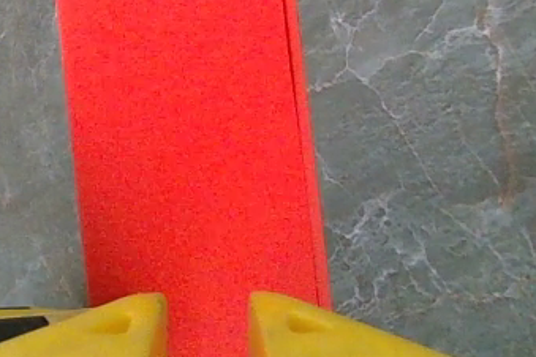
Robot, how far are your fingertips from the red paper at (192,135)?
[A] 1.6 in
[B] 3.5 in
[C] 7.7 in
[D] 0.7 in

B

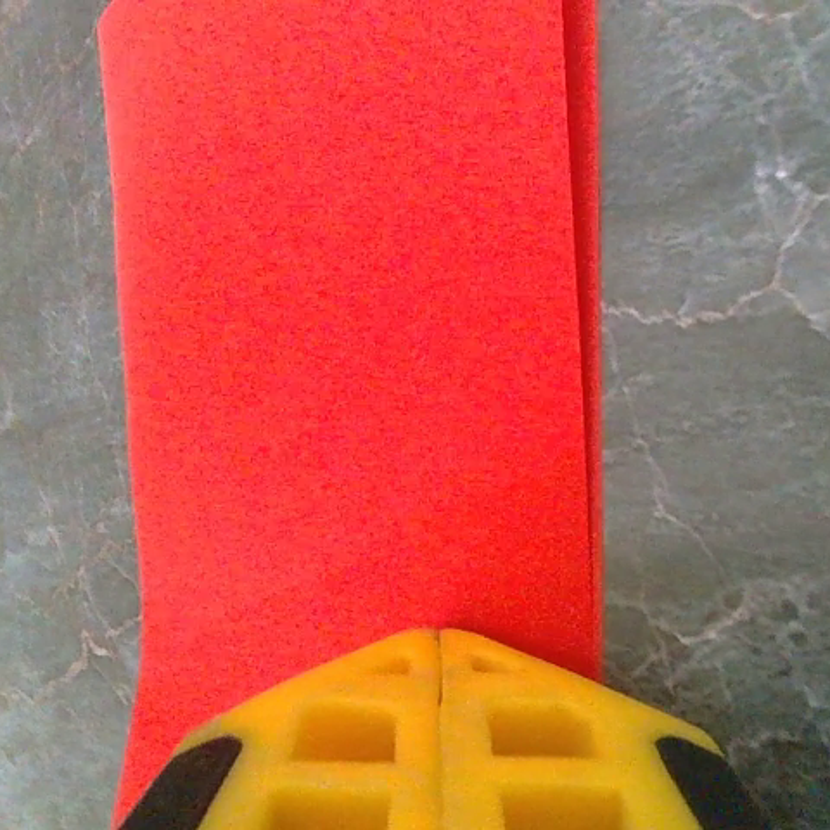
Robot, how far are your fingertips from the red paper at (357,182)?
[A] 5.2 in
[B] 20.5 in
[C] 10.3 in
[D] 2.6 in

D

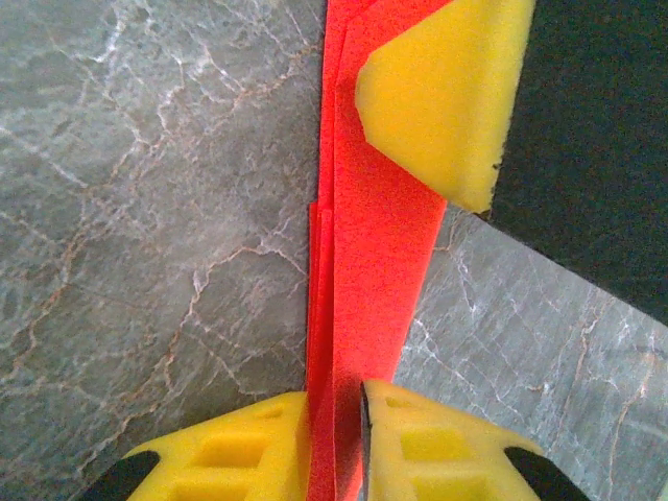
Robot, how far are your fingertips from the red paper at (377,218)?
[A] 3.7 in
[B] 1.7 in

B

